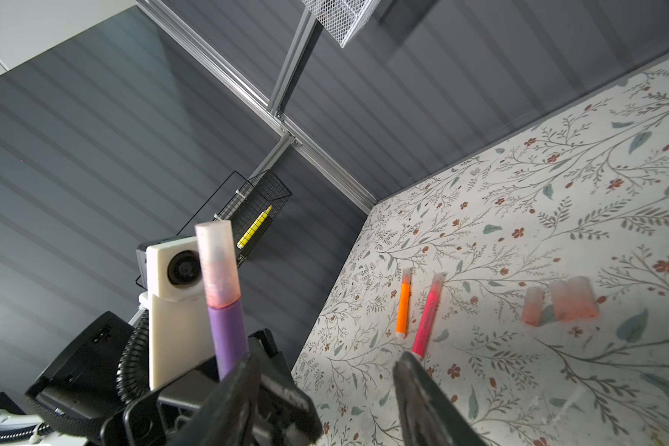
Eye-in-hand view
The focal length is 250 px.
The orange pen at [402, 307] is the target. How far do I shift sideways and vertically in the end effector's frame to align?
right by 13.6 centimeters, down by 23.9 centimeters
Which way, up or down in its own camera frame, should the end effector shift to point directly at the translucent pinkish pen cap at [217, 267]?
up
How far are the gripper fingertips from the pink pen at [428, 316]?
34.4 centimeters
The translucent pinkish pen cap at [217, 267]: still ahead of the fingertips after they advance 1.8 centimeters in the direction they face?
yes
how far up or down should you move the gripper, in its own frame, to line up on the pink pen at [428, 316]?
down by 21.0 centimeters
